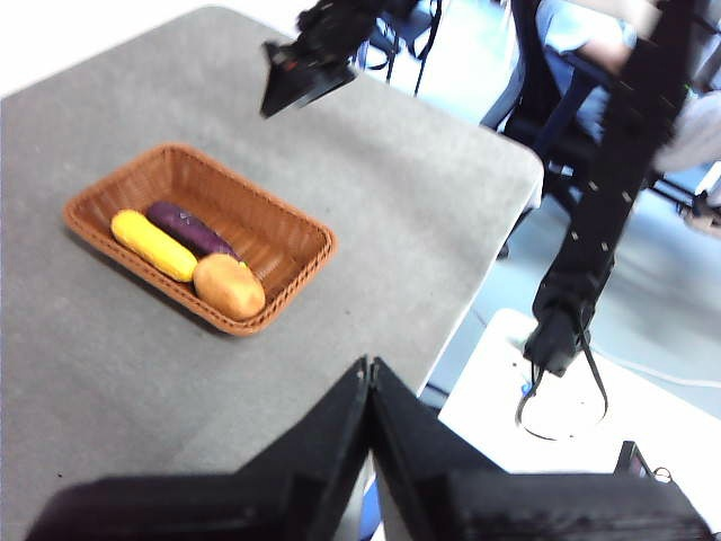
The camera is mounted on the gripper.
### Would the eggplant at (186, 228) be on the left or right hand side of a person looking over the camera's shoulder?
left

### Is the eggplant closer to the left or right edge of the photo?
left

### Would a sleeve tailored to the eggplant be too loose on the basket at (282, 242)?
no

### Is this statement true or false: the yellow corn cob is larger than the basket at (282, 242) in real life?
false

